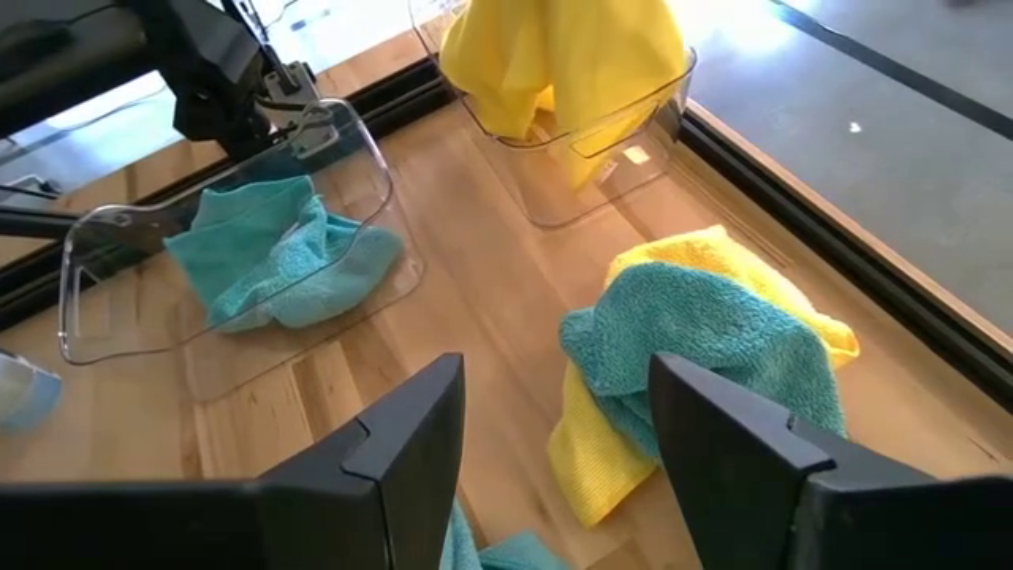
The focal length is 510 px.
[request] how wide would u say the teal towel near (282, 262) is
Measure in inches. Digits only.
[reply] 7.6
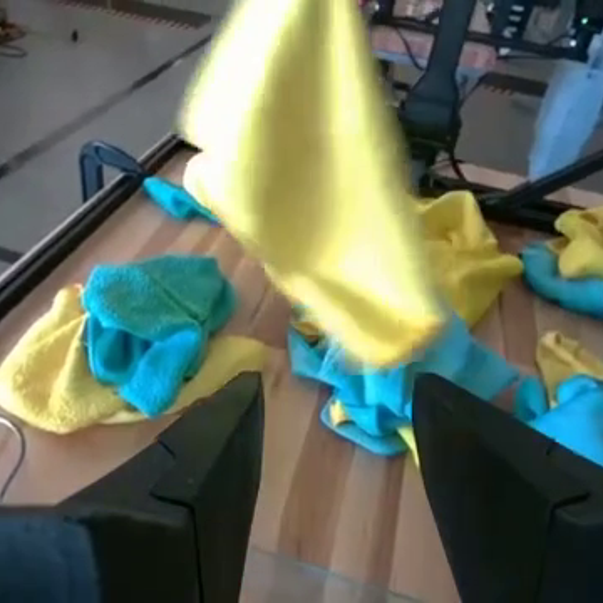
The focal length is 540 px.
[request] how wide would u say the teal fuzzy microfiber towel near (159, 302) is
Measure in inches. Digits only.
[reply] 4.6
